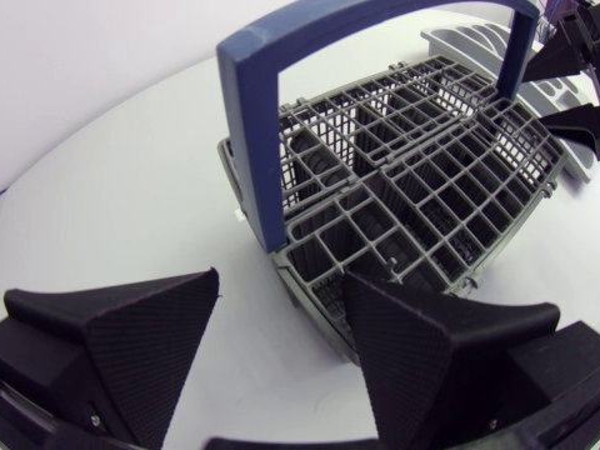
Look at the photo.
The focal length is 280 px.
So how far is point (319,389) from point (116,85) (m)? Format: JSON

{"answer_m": 0.575}

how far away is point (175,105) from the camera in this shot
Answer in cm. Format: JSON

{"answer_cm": 39.1}

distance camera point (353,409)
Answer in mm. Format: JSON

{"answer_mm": 185}

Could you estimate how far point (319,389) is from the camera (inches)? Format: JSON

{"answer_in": 7.7}

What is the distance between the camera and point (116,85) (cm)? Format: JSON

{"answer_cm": 40.9}

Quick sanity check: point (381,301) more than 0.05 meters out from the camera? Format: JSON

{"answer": true}

